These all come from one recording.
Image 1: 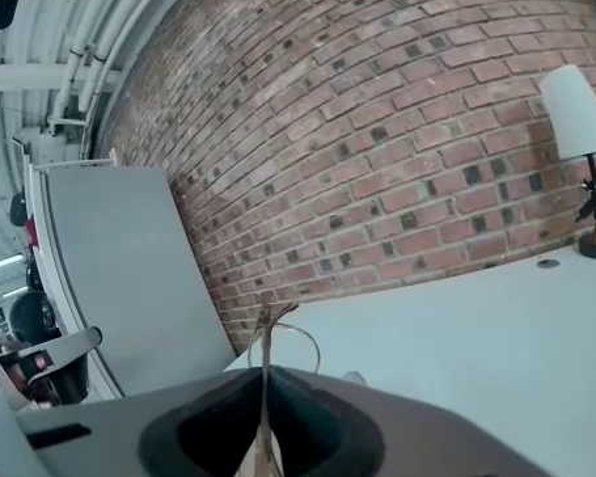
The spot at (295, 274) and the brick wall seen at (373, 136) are 18.4 in apart.
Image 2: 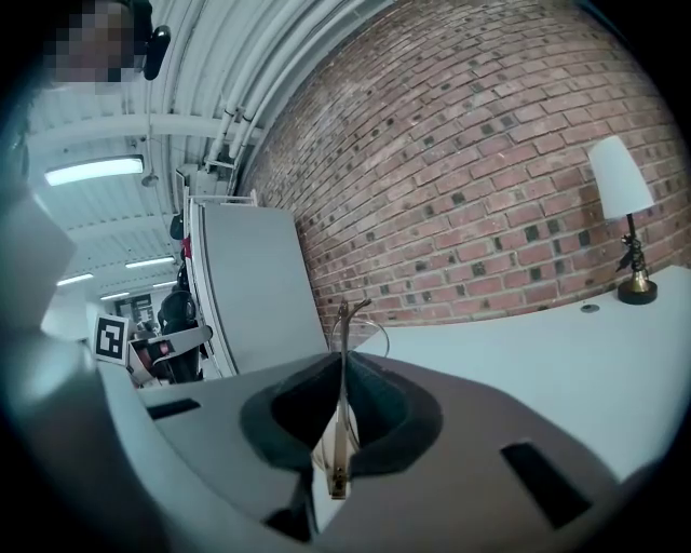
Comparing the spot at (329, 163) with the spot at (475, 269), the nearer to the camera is the spot at (475, 269).
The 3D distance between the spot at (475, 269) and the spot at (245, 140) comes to 74.9 in.
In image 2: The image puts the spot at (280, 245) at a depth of 32.3 in.
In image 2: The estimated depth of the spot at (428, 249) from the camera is 20.7 in.
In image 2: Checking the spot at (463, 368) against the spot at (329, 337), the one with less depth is the spot at (463, 368).
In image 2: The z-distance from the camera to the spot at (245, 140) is 43.4 in.
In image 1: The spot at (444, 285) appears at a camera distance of 16.9 in.
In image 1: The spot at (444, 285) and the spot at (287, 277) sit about 18.3 in from each other.
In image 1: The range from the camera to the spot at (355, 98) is 19.3 in.
